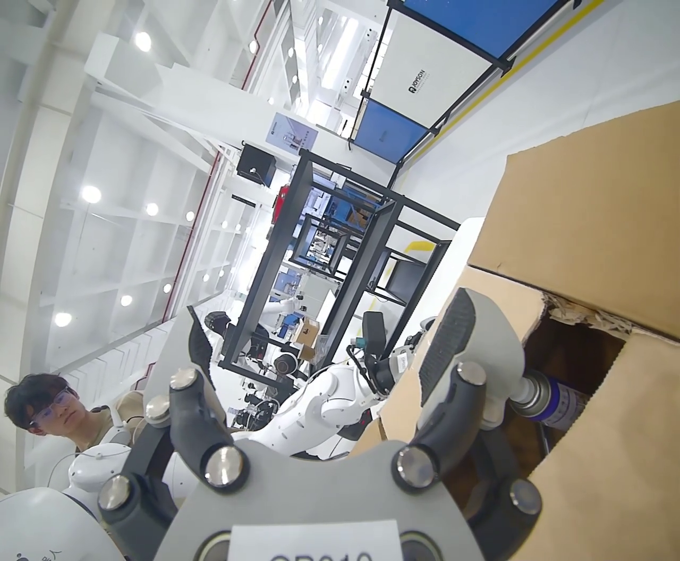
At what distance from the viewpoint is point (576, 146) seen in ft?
0.595

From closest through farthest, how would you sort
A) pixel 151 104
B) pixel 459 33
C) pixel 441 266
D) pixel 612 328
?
pixel 612 328 → pixel 441 266 → pixel 459 33 → pixel 151 104

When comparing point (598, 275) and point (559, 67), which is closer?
point (598, 275)

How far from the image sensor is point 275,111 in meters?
2.842

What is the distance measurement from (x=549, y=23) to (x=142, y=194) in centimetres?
527.9

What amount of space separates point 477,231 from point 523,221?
1.363ft

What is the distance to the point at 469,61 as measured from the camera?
7.453ft

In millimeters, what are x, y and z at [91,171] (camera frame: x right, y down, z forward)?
(-3219, -1358, 3142)

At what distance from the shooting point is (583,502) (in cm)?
11.0

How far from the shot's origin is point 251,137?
2930 millimetres

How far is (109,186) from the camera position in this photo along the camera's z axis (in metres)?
3.453

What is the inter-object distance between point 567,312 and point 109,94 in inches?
185.37

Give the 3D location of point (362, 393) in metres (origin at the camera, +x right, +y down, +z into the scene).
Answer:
(0.041, 0.201, 0.435)

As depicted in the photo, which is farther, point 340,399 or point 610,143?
point 340,399

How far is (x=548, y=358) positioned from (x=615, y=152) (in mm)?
223

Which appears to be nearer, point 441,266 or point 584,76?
point 441,266

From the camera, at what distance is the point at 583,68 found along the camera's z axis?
127.6cm

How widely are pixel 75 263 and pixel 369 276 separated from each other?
4.407 metres

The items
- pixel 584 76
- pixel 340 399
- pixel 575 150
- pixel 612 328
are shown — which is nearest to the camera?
pixel 612 328

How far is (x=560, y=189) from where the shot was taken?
188 millimetres

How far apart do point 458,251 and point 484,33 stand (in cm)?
248.0

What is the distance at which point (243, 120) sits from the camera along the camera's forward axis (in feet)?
9.541

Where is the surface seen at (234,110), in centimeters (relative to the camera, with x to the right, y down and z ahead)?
(-120.4, -190.7, 289.7)
